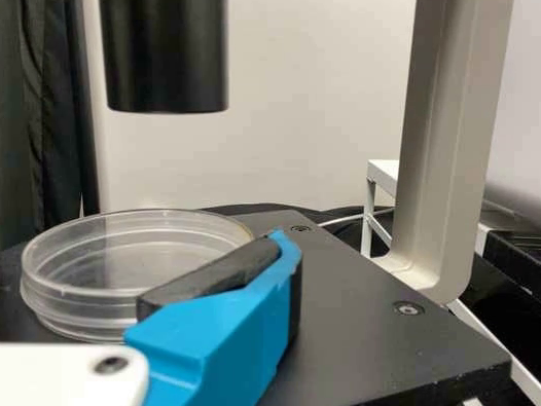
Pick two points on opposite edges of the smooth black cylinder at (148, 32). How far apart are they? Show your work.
True size: about 3.9 cm
Edges: (103, 33), (225, 32)
Size in pixels = sqrt((225 - 103)^2 + (33 - 32)^2) = 122 px
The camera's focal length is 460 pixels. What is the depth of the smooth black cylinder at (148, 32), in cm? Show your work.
Depth = focal length * true size / size in pixels = 460 * 3.9 / 122 = 14.7 cm
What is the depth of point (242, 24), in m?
0.855
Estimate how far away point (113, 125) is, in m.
0.876
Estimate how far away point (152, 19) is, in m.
0.140
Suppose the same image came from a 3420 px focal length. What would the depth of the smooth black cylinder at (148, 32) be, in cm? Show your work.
Depth = focal length * true size / size in pixels = 3420 * 3.9 / 122 = 109.3 cm
